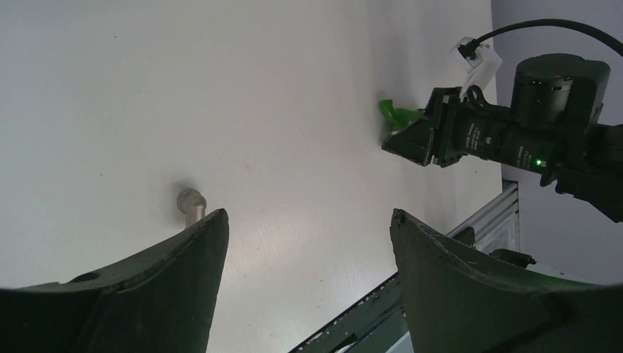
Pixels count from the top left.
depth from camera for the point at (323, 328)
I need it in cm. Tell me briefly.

Approximately 45.7 cm.

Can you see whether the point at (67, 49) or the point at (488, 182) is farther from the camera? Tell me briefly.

I'd go with the point at (488, 182).

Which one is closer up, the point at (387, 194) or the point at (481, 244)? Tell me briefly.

The point at (387, 194), I think.

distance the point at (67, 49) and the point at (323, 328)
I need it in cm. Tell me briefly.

Estimated: 43.9 cm.

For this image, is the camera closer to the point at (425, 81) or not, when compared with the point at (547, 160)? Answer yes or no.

no

